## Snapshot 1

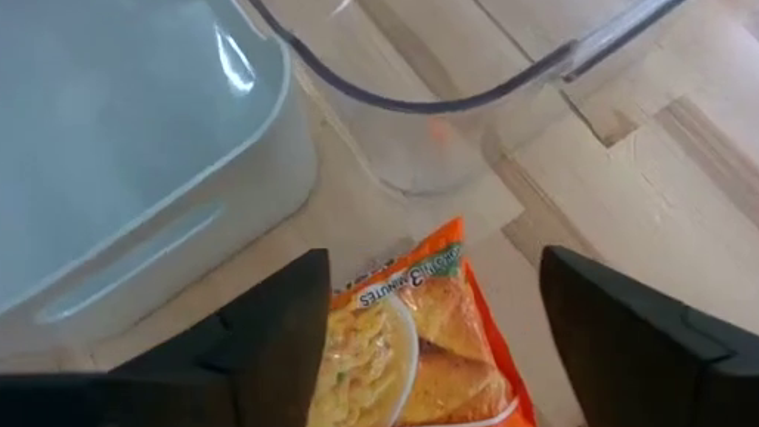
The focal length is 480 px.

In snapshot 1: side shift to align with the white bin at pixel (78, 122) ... Left: 15.4 cm
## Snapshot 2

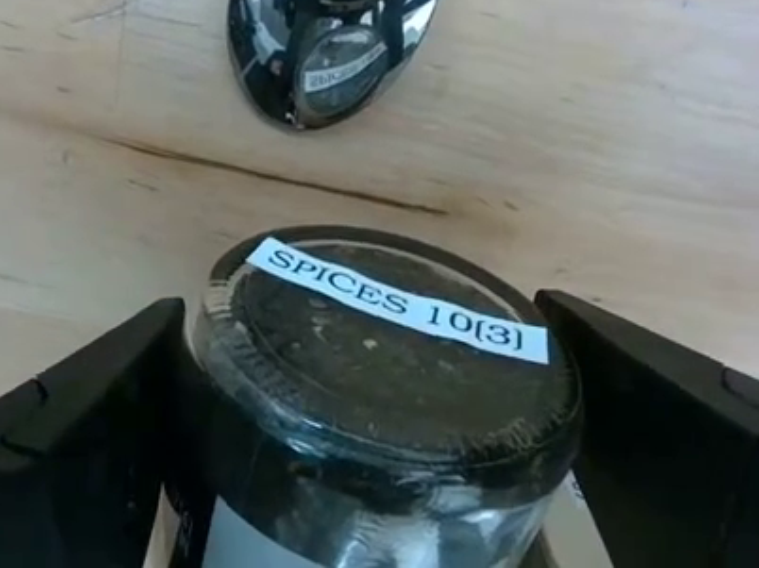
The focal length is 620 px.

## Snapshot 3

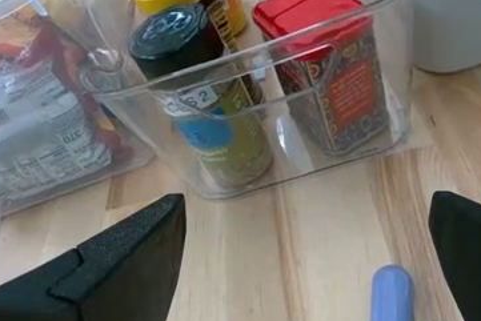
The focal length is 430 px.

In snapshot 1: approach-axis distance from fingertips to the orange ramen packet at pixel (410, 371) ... 2.2 cm
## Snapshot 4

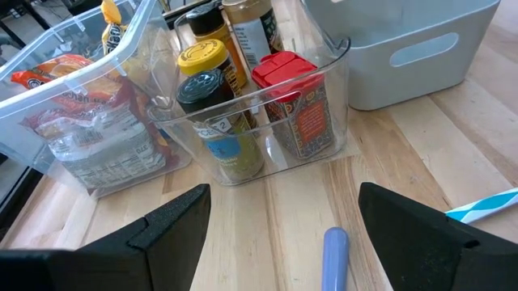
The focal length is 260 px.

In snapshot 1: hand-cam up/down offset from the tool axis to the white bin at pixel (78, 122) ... Up: 1.1 cm
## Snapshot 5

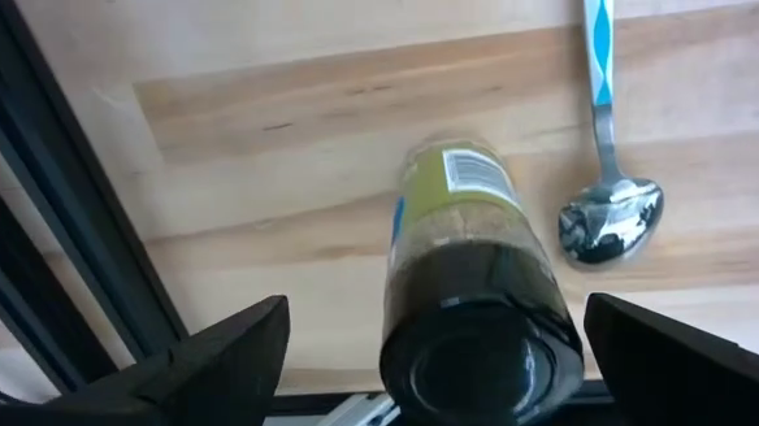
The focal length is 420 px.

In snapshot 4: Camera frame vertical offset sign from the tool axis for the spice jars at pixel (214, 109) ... Up
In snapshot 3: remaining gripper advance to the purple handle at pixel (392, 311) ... 5.4 cm
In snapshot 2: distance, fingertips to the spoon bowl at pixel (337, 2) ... 5.6 cm
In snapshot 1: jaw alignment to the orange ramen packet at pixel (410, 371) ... Left: 0.7 cm / down: 4.6 cm
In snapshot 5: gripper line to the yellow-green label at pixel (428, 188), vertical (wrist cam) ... Up: 2.4 cm
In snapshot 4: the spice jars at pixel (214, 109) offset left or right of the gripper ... Left: 4.3 cm
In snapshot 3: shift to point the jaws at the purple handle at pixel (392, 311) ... Right: 4.4 cm / down: 8.1 cm
